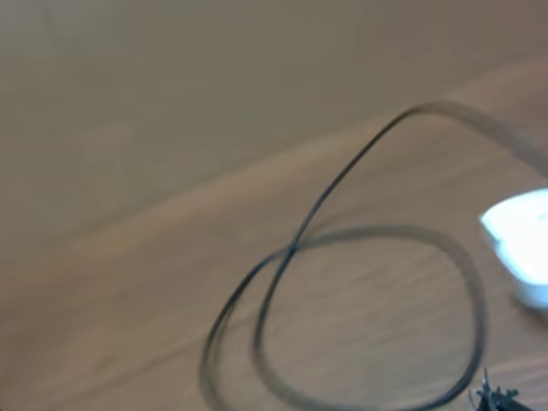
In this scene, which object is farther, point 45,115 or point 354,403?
point 45,115

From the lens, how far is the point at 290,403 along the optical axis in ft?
1.227

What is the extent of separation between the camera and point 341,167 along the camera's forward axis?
1.916 ft

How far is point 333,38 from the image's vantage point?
59.0 centimetres

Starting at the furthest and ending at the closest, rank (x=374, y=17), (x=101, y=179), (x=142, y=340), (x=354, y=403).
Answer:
(x=101, y=179)
(x=374, y=17)
(x=142, y=340)
(x=354, y=403)

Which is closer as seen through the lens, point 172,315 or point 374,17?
point 172,315

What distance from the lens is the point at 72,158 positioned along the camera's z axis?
2.071 ft

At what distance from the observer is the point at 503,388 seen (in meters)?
0.331

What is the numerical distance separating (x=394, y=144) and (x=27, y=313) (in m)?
0.480

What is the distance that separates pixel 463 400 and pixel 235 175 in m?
0.405

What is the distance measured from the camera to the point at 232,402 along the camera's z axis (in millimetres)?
392

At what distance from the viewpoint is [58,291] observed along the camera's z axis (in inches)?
23.66

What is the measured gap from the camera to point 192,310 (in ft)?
1.606

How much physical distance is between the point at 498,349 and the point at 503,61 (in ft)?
1.316

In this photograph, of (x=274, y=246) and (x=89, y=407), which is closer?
(x=89, y=407)

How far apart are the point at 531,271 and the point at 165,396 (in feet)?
0.969

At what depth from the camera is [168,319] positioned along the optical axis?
0.492 meters

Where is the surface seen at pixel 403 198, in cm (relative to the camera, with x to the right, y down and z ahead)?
(12.5, -0.6, 50.7)

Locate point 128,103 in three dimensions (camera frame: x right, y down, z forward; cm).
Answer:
(-17.6, -12.2, 60.2)

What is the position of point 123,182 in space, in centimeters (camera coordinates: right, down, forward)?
(-20.0, -3.0, 66.1)

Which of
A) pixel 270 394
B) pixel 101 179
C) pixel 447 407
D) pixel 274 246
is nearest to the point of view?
pixel 447 407

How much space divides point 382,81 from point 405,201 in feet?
0.624

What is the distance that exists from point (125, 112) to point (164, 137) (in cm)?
5.6
